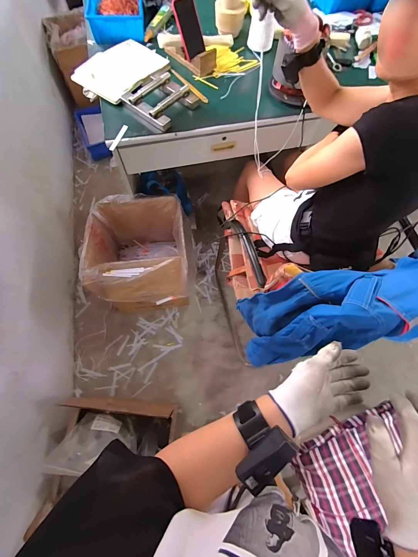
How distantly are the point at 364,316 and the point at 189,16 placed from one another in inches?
46.23

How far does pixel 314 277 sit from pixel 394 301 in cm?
14.6

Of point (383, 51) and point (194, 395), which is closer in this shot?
point (383, 51)

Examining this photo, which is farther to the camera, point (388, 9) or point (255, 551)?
point (388, 9)

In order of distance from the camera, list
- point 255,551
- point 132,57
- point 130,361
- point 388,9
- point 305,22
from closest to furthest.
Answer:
point 255,551 → point 388,9 → point 305,22 → point 132,57 → point 130,361

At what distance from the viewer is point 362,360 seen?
1.414m

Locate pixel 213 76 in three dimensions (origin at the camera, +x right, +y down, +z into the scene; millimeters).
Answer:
(16, -779, 1012)

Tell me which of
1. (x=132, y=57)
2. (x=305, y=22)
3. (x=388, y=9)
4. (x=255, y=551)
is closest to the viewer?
(x=255, y=551)

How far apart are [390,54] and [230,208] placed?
2.143 ft

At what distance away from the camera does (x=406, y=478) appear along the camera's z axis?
0.277 m

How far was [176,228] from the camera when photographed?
1.277 meters

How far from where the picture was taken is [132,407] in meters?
0.981

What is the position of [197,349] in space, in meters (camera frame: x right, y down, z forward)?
(-0.064, 0.389, 1.431)

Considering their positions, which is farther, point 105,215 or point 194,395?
point 194,395

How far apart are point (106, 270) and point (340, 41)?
133.6 cm

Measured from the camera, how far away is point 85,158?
6.479 feet

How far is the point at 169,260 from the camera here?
3.619ft

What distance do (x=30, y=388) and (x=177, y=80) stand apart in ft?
4.047

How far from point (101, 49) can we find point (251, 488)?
1483 millimetres

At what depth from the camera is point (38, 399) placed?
0.962 metres

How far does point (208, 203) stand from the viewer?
1763 mm

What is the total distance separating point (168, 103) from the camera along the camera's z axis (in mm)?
891

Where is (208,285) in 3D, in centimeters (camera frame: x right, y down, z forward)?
(-0.3, 4.2, 154.6)
